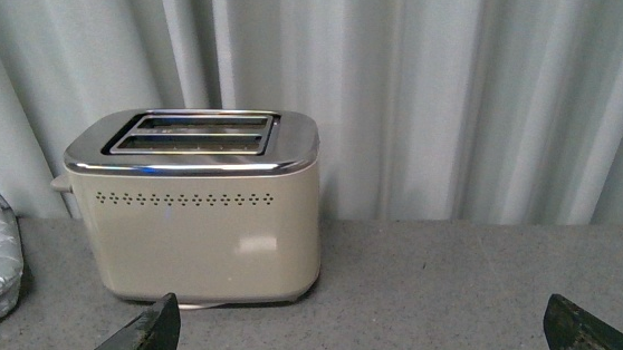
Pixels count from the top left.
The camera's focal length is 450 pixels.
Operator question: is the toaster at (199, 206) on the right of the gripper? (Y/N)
N
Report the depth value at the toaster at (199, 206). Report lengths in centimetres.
42.3 centimeters
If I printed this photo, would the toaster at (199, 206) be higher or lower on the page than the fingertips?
higher
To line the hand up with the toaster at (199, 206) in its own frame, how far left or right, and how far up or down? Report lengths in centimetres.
12.0 centimeters to the left; 14.2 centimeters down
